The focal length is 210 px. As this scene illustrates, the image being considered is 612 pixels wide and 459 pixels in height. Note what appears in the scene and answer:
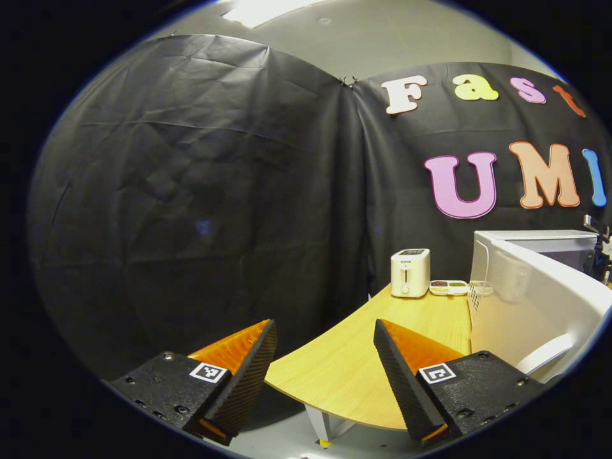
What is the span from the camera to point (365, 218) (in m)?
0.903

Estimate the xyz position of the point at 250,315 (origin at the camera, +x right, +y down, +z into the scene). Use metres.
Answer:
(-0.146, 0.248, 0.467)

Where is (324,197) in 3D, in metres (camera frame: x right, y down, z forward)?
(0.062, -0.124, 0.694)

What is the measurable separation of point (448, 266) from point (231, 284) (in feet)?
2.614

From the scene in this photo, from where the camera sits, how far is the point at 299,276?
1.939ft

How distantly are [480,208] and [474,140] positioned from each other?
0.324 meters

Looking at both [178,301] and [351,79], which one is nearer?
[178,301]

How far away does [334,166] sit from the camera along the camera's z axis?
2.502 feet

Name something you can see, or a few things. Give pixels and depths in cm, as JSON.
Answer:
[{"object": "wooden table", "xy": [364, 357], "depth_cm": 29.0}, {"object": "small tray", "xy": [448, 288], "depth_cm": 57.5}]

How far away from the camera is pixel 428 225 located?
0.744 meters

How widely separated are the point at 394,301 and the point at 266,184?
1.859ft

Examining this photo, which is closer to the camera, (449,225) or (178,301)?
(178,301)

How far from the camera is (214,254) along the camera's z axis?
16.86 inches

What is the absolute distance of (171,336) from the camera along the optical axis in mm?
319

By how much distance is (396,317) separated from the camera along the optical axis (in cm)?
45.0

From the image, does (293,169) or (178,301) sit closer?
(178,301)

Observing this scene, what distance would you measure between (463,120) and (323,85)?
698mm

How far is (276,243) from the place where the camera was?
550 mm
